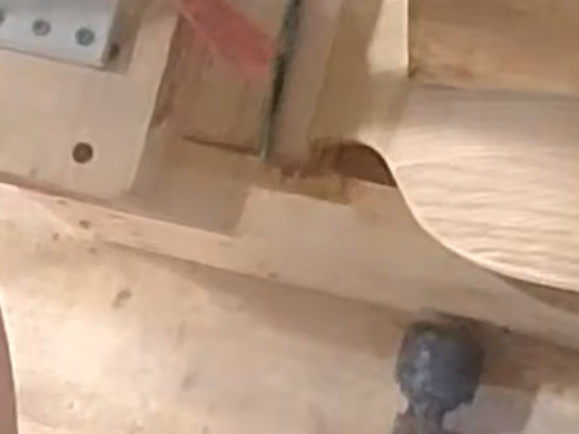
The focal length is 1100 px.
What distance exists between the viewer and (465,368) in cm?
61.9

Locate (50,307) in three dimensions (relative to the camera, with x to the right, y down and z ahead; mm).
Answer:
(-138, 53, 645)

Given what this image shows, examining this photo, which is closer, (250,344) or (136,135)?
(136,135)

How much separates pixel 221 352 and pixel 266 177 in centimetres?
11.4

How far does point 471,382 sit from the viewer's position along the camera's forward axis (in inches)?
24.44

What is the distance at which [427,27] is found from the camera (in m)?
0.453

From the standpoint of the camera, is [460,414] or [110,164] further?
[460,414]

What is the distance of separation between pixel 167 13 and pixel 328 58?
126mm

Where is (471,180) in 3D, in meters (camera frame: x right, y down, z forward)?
(0.083, -0.017, 0.499)

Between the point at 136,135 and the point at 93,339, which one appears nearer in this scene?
the point at 136,135

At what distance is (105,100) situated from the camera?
503 millimetres

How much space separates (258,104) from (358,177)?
72 mm

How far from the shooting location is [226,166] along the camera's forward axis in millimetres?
607

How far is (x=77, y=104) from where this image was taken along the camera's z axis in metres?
0.504

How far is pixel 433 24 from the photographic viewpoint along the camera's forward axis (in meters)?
0.446

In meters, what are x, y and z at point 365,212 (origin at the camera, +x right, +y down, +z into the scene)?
(0.037, -0.002, 0.544)

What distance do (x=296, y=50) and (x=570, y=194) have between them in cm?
20.1

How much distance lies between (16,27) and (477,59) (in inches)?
8.15

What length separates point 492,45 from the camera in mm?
452

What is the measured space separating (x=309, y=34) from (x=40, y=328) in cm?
22.9

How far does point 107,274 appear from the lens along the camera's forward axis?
0.652 metres
